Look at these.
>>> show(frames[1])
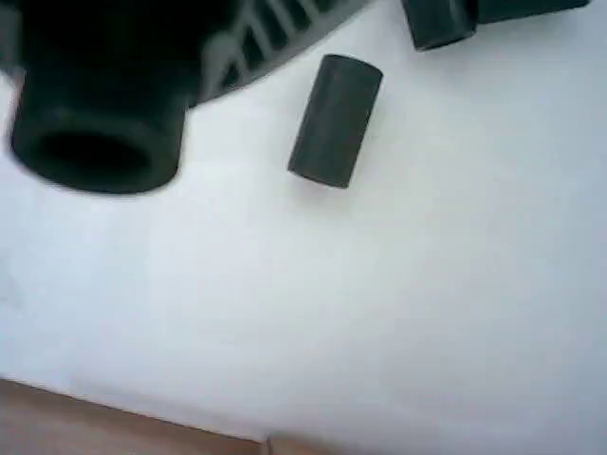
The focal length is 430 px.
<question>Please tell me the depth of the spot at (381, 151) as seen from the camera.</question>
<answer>About 29.3cm.</answer>
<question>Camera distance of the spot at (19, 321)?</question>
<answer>About 27.0cm.</answer>
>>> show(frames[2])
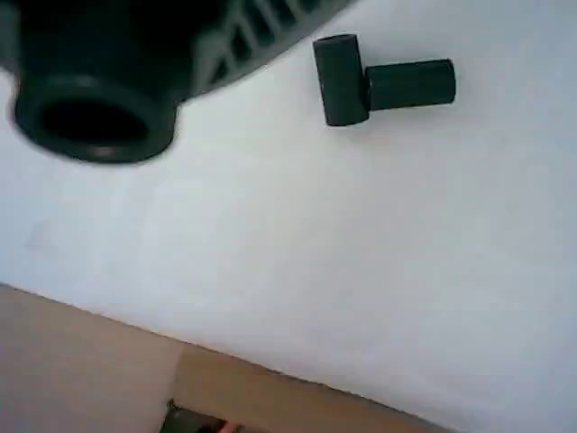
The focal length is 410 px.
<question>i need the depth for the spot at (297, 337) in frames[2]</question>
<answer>About 31.3cm.</answer>
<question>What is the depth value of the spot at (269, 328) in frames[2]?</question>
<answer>About 31.3cm.</answer>
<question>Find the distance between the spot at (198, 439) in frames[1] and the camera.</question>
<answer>About 26.8cm.</answer>
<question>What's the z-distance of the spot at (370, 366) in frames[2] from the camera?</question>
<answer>About 31.4cm.</answer>
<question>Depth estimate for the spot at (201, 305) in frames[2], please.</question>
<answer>About 31.4cm.</answer>
